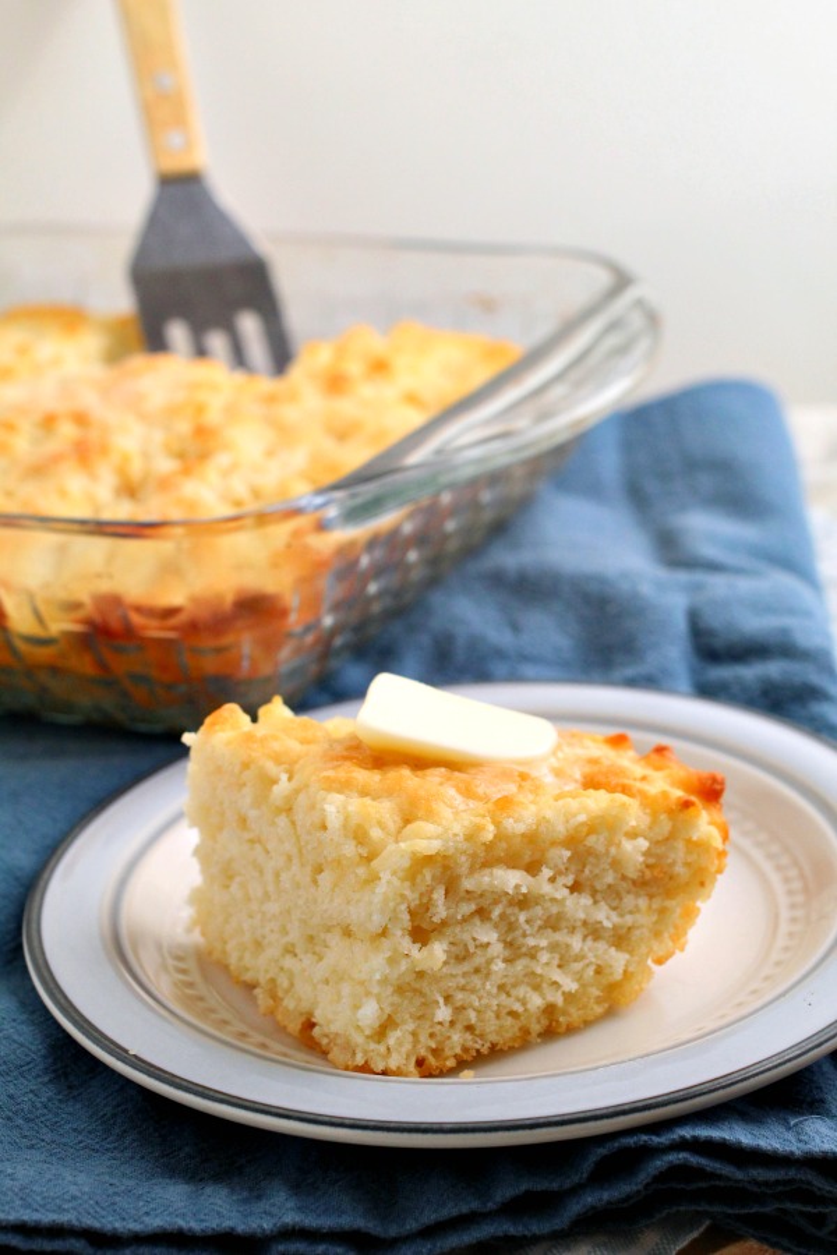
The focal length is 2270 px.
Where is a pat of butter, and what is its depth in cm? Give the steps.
Pixel: (448, 725)
Opposite edges: (360, 709), (554, 743)
Apparent span = √((554 - 360)² + (743 - 709)²) = 197 px
True span ≈ 3.2 cm
Depth = focal length × true span / apparent span = 2270 × 3.2 / 197 = 36.9 cm
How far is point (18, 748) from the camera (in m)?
0.480
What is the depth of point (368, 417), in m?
0.536
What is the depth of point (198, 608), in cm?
44.6
